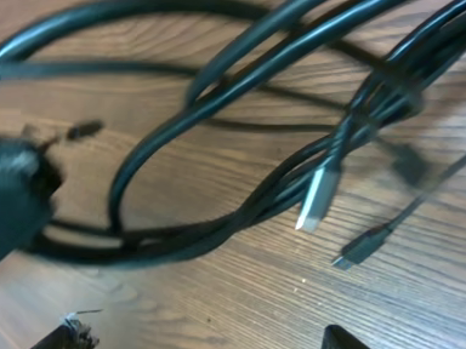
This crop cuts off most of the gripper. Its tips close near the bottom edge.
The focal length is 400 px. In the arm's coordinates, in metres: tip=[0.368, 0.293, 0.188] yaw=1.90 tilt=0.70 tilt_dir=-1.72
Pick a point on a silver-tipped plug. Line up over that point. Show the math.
Silver-tipped plug: pixel (327, 177)
Where the gripper would land: (397, 222)
Gap right in the picture ≈ 0.001 m
Gap up in the picture ≈ 0.036 m
Picture right, in the arm's axes = (cos(yaw), sin(yaw)) = (cos(1.90), sin(1.90)) = (-0.323, 0.946)
Picture up, in the arm's axes = (-sin(yaw), cos(yaw)) = (-0.946, -0.323)
Move = gap right * picture right + gap up * picture up = 0.001 * (-0.323, 0.946) + 0.036 * (-0.946, -0.323) = (-0.034, -0.011) m
New position = tip + move = (0.368, 0.293) + (-0.034, -0.011) = (0.334, 0.282) m
Distance to move = sqrt((-0.034)^2 + (-0.011)^2) = 0.036 m
Lined up before moving (within 0.02 m)? 0.036 >= 0.02, so no
